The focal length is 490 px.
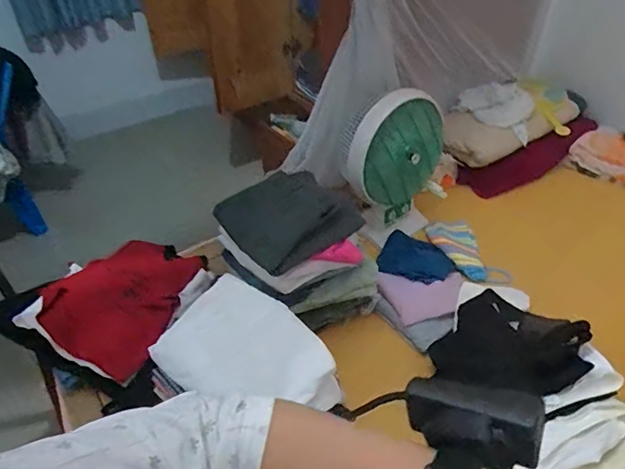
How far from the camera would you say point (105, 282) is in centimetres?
110.0

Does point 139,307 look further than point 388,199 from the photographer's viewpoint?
No

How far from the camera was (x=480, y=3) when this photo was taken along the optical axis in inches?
57.60

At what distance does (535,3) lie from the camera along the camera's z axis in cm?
161.1

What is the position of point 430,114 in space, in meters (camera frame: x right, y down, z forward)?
(0.292, -0.298, 1.213)

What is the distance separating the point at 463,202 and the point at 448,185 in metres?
0.070

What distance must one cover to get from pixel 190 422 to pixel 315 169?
1.143 meters

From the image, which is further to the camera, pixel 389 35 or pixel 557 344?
pixel 389 35

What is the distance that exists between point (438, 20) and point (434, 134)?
38.6 cm

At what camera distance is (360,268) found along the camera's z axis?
42.19 inches

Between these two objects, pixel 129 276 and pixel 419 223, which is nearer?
pixel 129 276

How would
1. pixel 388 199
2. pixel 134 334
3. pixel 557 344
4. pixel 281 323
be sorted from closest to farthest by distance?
pixel 281 323 < pixel 557 344 < pixel 134 334 < pixel 388 199

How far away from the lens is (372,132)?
1.174m

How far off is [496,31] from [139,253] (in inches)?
50.72

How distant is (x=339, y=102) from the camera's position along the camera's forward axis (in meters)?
1.247

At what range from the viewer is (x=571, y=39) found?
153.6cm

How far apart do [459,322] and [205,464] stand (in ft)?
2.955

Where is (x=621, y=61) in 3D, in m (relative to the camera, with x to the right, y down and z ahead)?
(0.945, -0.528, 1.498)

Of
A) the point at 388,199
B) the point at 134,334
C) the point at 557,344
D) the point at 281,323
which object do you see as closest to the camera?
the point at 281,323

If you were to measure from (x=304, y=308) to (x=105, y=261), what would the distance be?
0.493 meters

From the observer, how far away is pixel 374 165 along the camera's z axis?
4.024ft

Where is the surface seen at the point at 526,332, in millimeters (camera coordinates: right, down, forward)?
(438, 200, 1006)

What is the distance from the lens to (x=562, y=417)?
898 mm
